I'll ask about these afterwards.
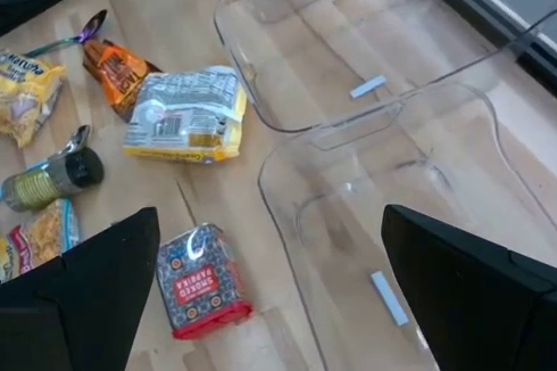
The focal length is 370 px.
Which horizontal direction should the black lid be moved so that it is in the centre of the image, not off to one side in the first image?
Right.
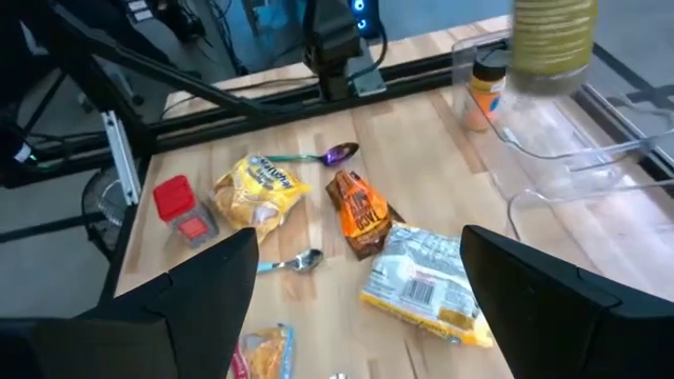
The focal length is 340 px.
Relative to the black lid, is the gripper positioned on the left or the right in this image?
Left.
